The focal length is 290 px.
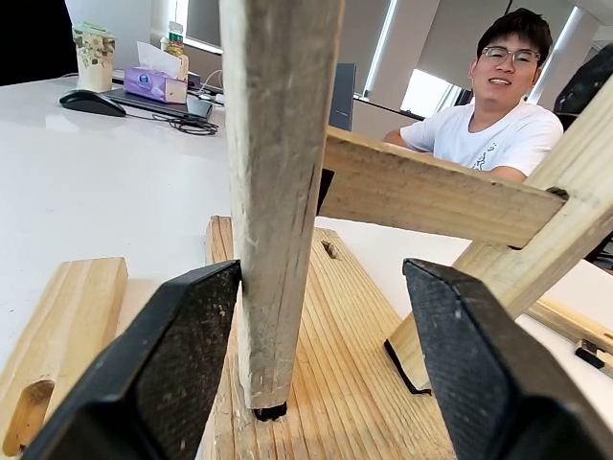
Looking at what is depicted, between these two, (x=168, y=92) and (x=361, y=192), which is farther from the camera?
(x=168, y=92)

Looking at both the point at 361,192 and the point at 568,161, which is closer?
the point at 361,192

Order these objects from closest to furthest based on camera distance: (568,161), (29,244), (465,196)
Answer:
(465,196), (568,161), (29,244)

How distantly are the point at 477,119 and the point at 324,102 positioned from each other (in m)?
1.070

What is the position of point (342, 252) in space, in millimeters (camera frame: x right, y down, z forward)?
(25, 3, 287)

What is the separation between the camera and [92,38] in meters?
0.658

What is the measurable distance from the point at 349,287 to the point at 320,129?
0.181m

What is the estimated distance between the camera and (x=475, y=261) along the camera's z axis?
0.140 metres

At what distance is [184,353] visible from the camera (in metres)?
0.063

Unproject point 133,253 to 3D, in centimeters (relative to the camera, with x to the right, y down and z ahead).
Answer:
(-14.5, 0.3, 23.0)

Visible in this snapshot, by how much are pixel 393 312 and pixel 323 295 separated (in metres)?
0.056

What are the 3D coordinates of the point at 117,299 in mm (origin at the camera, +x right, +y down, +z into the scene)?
(-119, 30, 174)

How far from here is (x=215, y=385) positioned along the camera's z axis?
79 millimetres

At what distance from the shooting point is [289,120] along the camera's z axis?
0.066 meters

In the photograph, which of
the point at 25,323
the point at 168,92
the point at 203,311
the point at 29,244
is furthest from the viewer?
the point at 168,92

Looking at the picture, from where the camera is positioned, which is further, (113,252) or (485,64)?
(485,64)

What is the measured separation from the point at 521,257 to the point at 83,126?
23.91 inches

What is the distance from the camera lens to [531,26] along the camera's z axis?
75.1cm

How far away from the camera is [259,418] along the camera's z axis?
122 mm

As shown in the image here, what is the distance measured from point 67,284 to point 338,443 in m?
0.173

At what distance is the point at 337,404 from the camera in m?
0.144

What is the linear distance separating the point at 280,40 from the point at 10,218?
288 mm

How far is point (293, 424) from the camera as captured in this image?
0.127m
